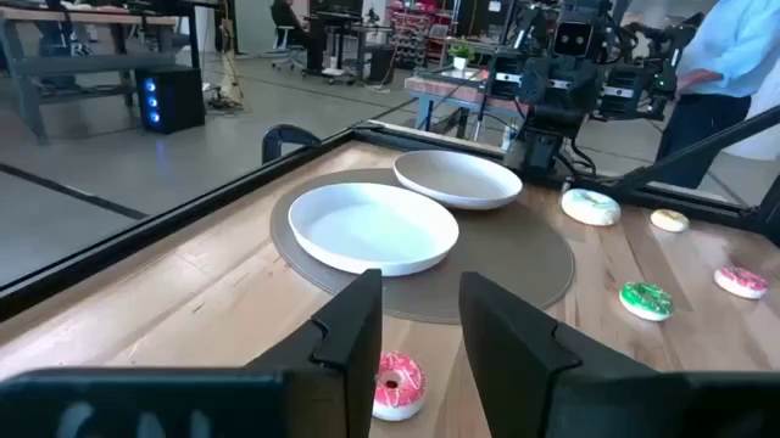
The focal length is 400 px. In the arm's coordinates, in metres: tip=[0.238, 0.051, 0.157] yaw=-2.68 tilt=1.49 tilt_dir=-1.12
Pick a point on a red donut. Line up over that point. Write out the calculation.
Red donut: at (396, 380)
Going straight down, the gripper lands: below the picture
Error right in the picture ~ 0.013 m
Error up in the picture ~ 0.124 m
Picture right, in the arm's axes = (cos(yaw), sin(yaw)) = (cos(-2.68), sin(-2.68)) = (-0.895, -0.445)
Picture up, in the arm's axes = (-sin(yaw), cos(yaw)) = (0.445, -0.895)
Move = error right * picture right + error up * picture up = 0.013 * (-0.895, -0.445) + 0.124 * (0.445, -0.895) = (0.044, -0.117) m
New position = tip + move = (0.238, 0.051) + (0.044, -0.117) = (0.282, -0.066) m
Distance to move = sqrt(0.044**2 + (-0.117)**2) = 0.125 m
Already lined up (within 0.02 m)? 0.125 >= 0.02, so no
